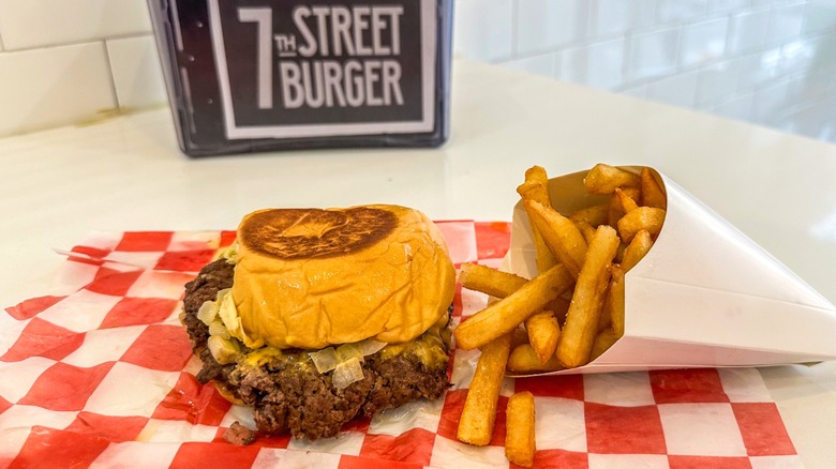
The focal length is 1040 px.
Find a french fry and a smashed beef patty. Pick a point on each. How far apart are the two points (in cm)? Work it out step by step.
French fry: at (587, 300), depth: about 41.3 cm
Smashed beef patty: at (300, 381), depth: about 42.7 cm
Offset across the image: about 12.0 cm
Depth offset = 42.7 - 41.3 = 1.4 cm
Distance = sqrt(offset across the image^2 + depth offset^2) = sqrt(12.0^2 + 1.4^2) = 12.1 cm
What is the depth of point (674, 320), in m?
0.412
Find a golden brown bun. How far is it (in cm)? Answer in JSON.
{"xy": [339, 276], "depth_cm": 43.3}
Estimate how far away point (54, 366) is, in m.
0.460
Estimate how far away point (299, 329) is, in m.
0.426
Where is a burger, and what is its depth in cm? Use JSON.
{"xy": [325, 316], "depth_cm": 42.8}
